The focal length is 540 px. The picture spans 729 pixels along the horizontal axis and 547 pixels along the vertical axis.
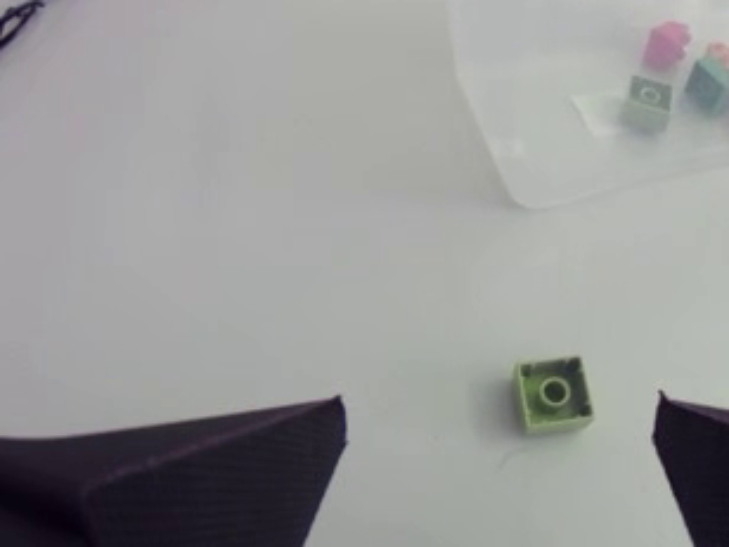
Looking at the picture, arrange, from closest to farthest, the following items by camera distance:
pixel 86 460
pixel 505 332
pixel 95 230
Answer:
pixel 86 460 → pixel 505 332 → pixel 95 230

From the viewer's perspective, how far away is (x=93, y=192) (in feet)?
1.19

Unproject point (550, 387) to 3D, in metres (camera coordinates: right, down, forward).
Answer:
(0.083, 0.052, 0.230)

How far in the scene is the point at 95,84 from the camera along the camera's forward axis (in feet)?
1.43

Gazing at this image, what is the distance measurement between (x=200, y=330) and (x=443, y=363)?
0.448 ft

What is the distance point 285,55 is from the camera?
40.1 cm

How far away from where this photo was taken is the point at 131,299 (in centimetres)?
31.0

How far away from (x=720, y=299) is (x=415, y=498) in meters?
0.20

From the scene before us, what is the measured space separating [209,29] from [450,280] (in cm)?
33.6

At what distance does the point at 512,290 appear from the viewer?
0.897 feet

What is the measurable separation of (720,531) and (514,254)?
8.86 inches

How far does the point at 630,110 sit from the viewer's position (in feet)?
0.75

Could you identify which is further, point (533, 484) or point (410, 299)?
point (410, 299)

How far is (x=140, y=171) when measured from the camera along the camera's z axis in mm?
363

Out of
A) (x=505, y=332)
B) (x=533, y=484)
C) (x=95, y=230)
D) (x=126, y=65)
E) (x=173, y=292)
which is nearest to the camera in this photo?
(x=533, y=484)

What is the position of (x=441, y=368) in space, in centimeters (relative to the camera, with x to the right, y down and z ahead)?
(3.7, 4.7, 25.9)

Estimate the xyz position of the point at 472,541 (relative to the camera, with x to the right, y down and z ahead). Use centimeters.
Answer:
(4.3, 12.0, 21.7)

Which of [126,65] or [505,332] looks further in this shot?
[126,65]

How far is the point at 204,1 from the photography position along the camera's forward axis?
1.549 feet

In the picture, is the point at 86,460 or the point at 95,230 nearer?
the point at 86,460

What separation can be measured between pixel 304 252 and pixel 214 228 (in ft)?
0.21

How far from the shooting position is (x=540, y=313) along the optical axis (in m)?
0.26

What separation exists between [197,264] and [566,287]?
213 mm
